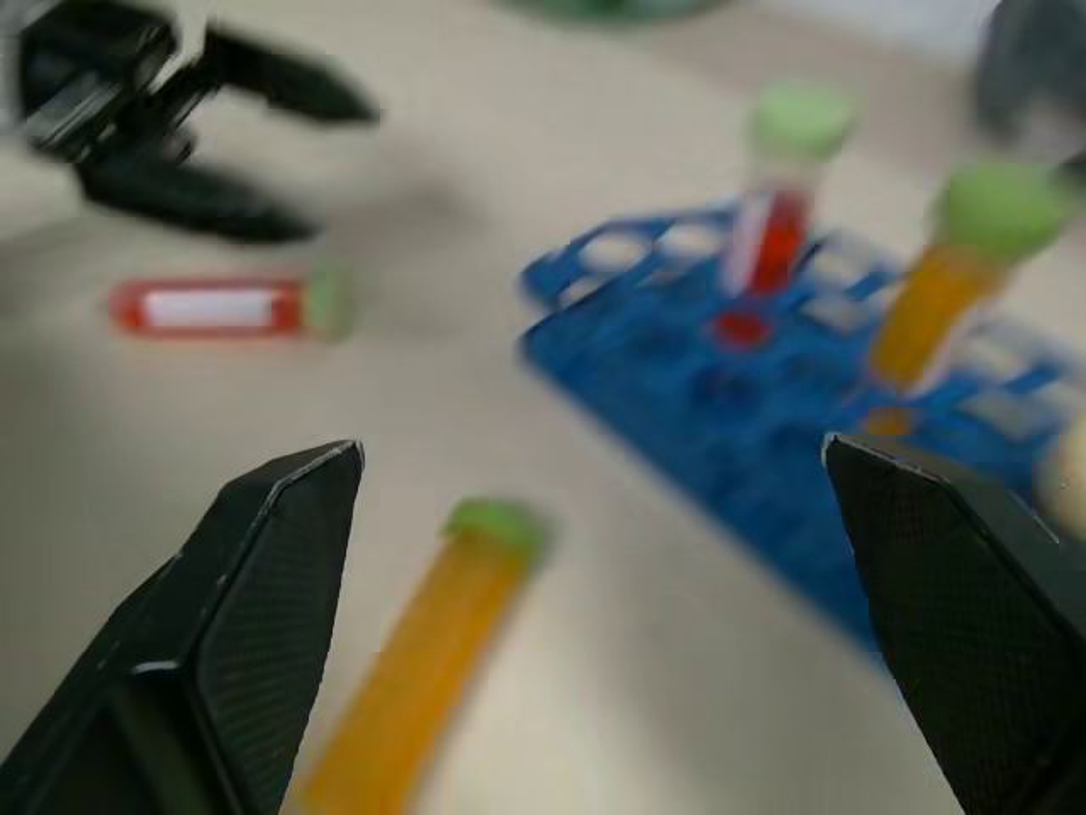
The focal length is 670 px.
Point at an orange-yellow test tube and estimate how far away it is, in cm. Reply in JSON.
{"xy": [382, 768], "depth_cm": 18.5}
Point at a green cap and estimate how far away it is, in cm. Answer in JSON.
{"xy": [805, 119], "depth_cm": 22.6}
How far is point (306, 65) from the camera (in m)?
0.269
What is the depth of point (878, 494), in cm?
8.7
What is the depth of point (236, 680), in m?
0.061
